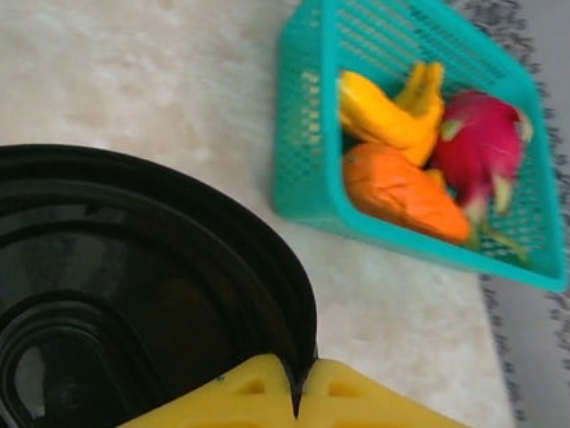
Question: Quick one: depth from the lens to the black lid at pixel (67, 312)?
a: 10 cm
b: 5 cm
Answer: a

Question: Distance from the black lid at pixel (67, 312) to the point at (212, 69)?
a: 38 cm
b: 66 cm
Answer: a

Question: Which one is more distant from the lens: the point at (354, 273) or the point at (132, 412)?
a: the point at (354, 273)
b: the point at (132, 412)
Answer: a

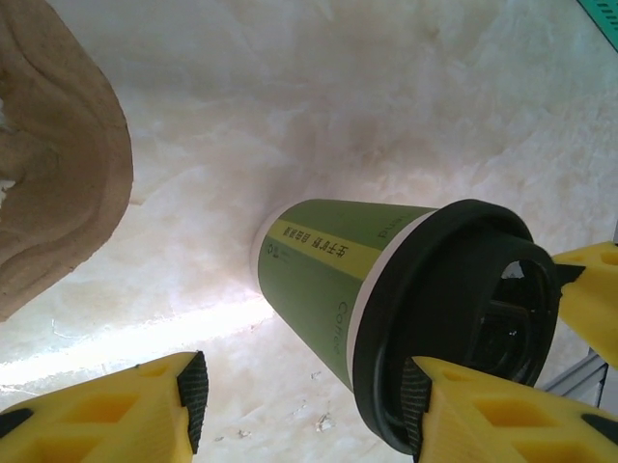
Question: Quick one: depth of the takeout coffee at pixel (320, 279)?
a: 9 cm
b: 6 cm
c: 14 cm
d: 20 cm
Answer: c

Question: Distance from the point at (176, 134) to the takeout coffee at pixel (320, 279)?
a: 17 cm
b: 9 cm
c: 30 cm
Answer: b

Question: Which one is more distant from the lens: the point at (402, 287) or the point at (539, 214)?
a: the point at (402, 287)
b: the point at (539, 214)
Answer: b

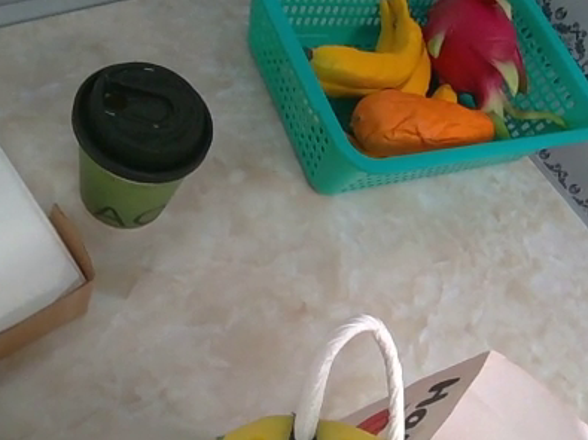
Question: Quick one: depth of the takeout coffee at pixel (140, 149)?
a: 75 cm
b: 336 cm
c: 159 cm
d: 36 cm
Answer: d

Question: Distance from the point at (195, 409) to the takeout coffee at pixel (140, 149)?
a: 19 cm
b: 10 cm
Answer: a

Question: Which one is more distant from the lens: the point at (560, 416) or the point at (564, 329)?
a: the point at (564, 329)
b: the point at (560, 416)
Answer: a

